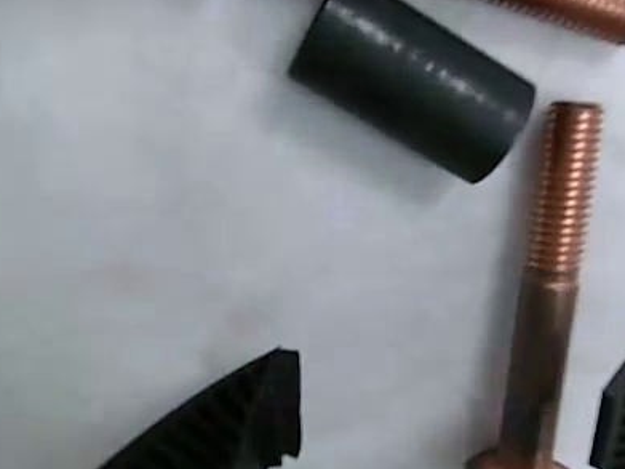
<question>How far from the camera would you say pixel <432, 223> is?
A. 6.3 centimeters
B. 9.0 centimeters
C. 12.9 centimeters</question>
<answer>C.</answer>
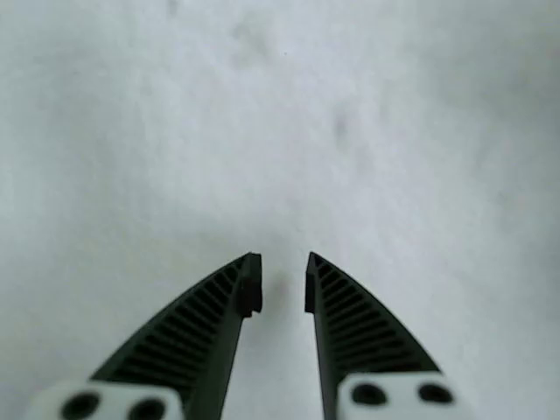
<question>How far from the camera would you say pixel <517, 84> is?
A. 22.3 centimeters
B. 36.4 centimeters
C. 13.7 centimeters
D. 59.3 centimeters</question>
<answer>C.</answer>
